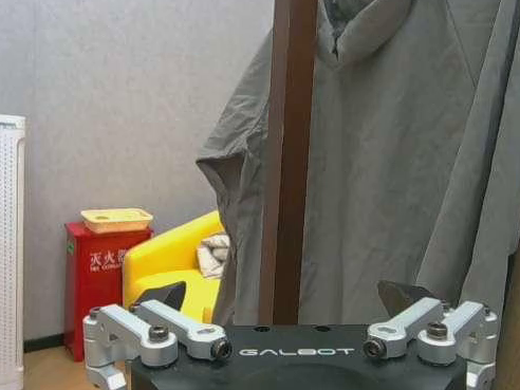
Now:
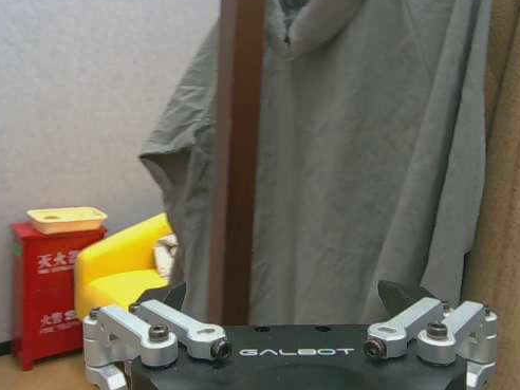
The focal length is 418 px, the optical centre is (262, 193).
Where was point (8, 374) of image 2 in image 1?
[62, 364]
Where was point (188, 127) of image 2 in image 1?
[241, 134]
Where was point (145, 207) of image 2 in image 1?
[190, 209]
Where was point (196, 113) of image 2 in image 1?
[248, 121]
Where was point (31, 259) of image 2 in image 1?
[83, 257]
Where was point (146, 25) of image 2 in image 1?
[191, 34]
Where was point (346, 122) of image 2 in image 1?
[392, 127]
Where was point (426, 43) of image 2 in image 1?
[471, 52]
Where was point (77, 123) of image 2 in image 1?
[127, 128]
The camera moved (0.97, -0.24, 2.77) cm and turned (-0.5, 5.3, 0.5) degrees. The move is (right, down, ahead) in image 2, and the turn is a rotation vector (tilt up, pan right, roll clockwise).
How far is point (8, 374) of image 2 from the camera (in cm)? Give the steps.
Match in image 1: (62, 364)
Lens distortion: small
Corrected for the turn = (62, 364) rotated by (0.5, -5.3, -0.5) degrees = (15, 370)
Parallax in x = 15 - 8 = 7 px, too small to triangulate
Estimated depth ≈ 164.8 cm
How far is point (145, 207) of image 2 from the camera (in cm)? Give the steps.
Match in image 1: (190, 209)
Lens distortion: small
Corrected for the turn = (190, 209) rotated by (0.5, -5.3, -0.5) degrees = (150, 206)
Parallax in x = 150 - 145 = 5 px, too small to triangulate
Estimated depth ≈ 217.2 cm
